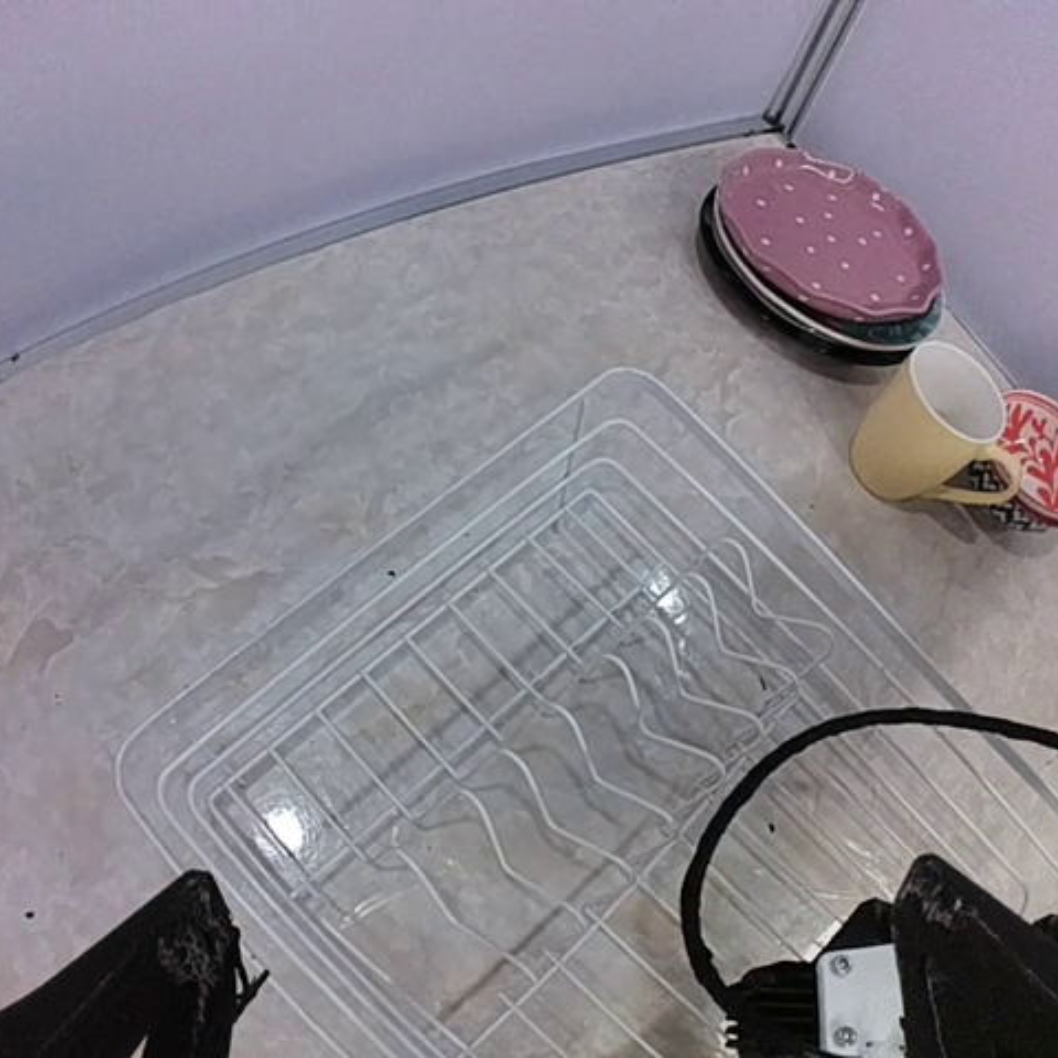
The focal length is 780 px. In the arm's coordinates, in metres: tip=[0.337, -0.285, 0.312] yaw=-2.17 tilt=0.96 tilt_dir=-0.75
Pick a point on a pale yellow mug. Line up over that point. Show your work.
Pale yellow mug: pixel (937, 417)
Going straight down, the gripper lands at: (430, 912)
Error right in the image ≈ 0.287 m
Error up in the image ≈ 0.265 m
Image right, in the arm's axes = (cos(yaw), sin(yaw)) = (cos(-2.17), sin(-2.17)) = (-0.564, -0.826)
Image up, in the arm's axes = (-sin(yaw), cos(yaw)) = (0.826, -0.564)
Move = error right · image right + error up · image up = 0.287 · (-0.564, -0.826) + 0.265 · (0.826, -0.564) = (0.057, -0.387) m
New position = tip + move = (0.337, -0.285) + (0.057, -0.387) = (0.394, -0.672) m
Distance to move = √(0.057² + (-0.387)²) = 0.391 m
Lined up before the move (within 0.02 m)? 0.391 ≥ 0.02, so no
